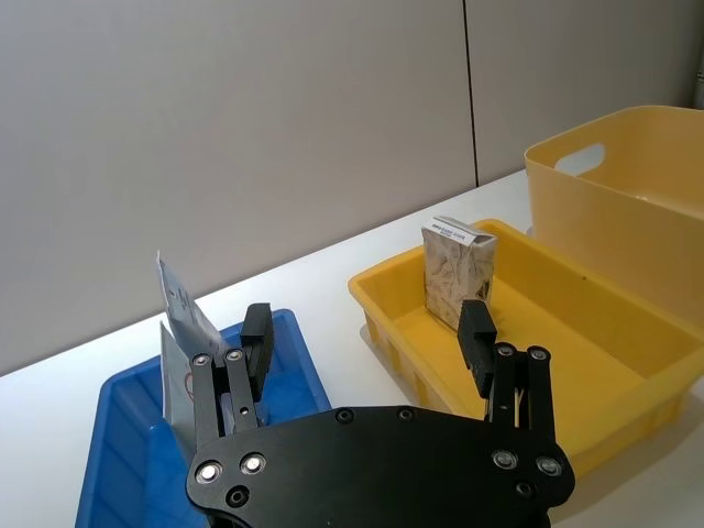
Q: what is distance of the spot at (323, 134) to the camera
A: 0.547 metres.
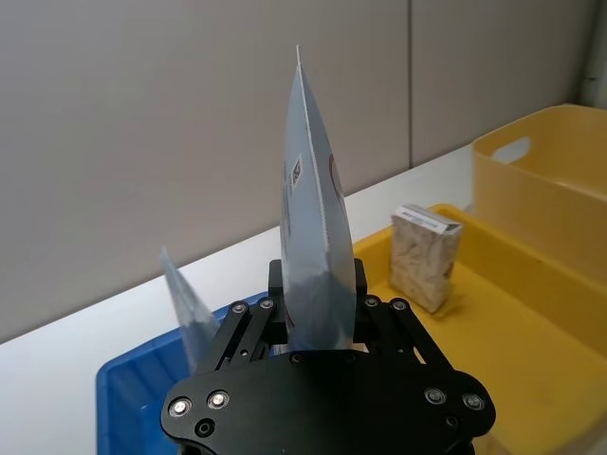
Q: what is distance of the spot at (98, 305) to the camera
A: 0.489 metres.
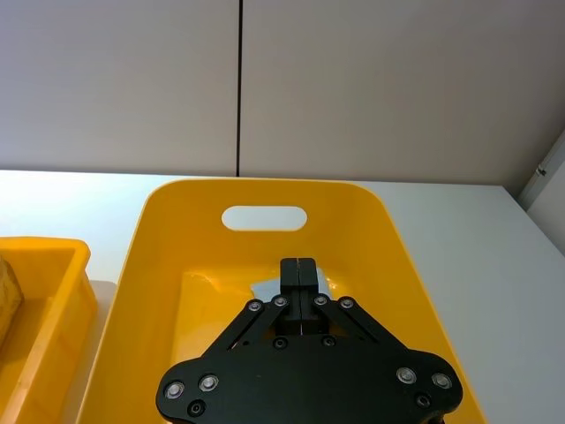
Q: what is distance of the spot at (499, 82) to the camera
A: 0.416 metres.
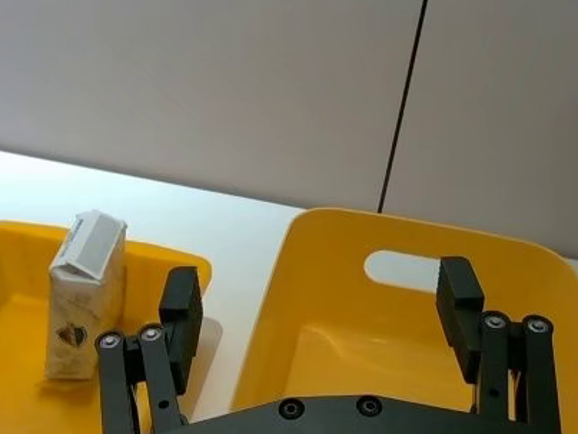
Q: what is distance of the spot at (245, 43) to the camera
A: 0.510 metres.
